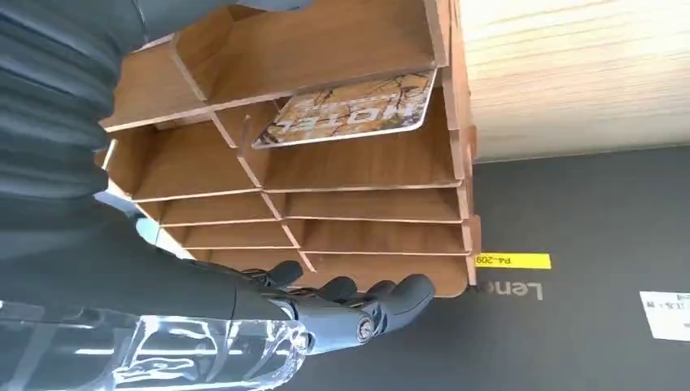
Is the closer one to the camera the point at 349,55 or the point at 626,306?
the point at 349,55

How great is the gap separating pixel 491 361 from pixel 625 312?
82 millimetres

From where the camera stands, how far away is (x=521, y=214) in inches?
10.52

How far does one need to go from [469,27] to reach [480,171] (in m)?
0.150

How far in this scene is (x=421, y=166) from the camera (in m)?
0.153

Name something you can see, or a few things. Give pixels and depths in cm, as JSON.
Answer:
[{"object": "white label", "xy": [668, 314], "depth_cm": 19.4}, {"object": "card", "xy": [351, 112], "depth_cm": 10.5}, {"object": "laptop", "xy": [569, 318], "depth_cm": 21.0}, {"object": "yellow sticker", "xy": [512, 261], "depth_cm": 24.6}, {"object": "wooden rack", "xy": [342, 237], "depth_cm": 20.5}]

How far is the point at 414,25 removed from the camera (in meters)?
0.120

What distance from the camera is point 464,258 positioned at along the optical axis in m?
0.199

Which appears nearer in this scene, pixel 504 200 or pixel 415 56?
pixel 415 56

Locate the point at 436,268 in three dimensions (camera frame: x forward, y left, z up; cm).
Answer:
(20.2, -5.2, -4.0)

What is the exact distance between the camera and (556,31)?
0.185m

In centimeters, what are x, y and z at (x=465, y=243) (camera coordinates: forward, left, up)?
(17.2, -5.8, -2.2)

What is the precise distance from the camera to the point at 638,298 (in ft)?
0.668

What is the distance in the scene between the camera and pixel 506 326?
8.68 inches

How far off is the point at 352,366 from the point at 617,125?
0.842 ft

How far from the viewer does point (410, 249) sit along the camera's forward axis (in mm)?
188

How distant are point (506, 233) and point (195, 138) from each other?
227 millimetres

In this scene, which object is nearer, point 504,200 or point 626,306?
point 626,306
